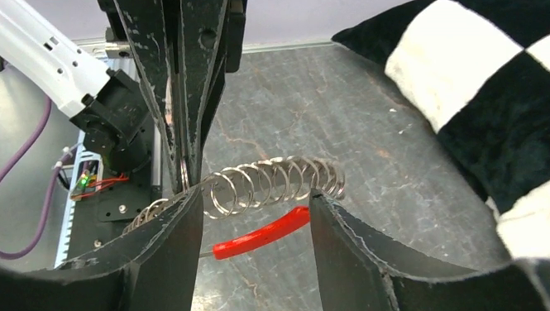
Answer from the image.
How much extra distance from the camera does point (473, 209) have compared with point (313, 308)? Give it in cm. Return JSON.
Answer: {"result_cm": 8.6}
How much extra distance from the camera does point (1, 93) have compared with point (138, 170)? Give it in cm. Return JSON.
Answer: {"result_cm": 9.1}
How much extra distance from the camera does point (450, 178) have compared with point (526, 216)? Give it in cm. Return JSON.
Answer: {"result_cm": 11.6}
how far is it point (473, 209) to point (313, 308)
Give it in cm. Return JSON.
Answer: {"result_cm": 26.5}
the depth at point (119, 7)? Give it in cm. Return JSON.
Answer: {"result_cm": 14.1}
